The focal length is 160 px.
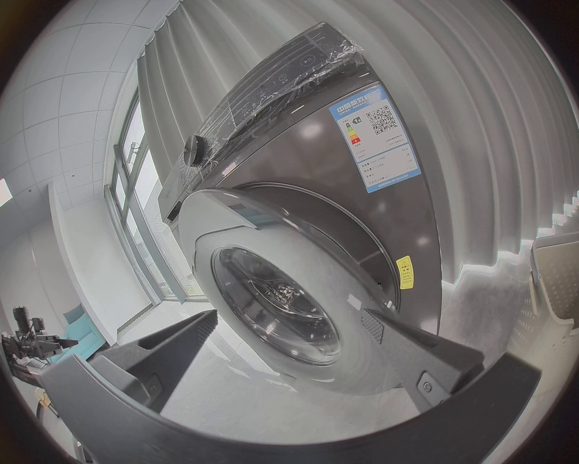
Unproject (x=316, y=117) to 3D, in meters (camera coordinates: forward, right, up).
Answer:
(0.155, 0.031, 0.131)

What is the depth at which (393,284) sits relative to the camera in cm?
19.5

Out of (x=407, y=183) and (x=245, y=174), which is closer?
(x=407, y=183)

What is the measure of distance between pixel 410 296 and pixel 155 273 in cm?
387.9

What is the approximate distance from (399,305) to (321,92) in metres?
0.312

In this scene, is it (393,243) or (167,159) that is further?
(167,159)

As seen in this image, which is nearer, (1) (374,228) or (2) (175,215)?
(1) (374,228)

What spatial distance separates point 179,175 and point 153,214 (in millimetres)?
2112

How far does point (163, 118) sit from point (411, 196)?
4.575 feet

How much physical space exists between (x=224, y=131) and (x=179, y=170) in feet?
0.560

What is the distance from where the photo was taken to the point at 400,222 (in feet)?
0.533

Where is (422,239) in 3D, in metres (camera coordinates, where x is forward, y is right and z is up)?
(0.157, 0.162, -0.009)

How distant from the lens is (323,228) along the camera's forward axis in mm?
214

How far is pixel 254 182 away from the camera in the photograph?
0.224m

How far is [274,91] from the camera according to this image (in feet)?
0.499

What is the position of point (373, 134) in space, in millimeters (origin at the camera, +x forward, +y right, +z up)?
(140, 90, 105)

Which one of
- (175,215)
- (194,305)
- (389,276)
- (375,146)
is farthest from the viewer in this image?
(194,305)

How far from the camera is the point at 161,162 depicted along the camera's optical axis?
0.890 meters

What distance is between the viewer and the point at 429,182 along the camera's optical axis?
0.442ft

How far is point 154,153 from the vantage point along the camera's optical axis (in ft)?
2.913

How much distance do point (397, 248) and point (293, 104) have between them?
22.0cm

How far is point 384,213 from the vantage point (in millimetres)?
168

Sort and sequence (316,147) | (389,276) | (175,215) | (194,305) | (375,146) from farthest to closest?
(194,305) → (175,215) → (389,276) → (316,147) → (375,146)
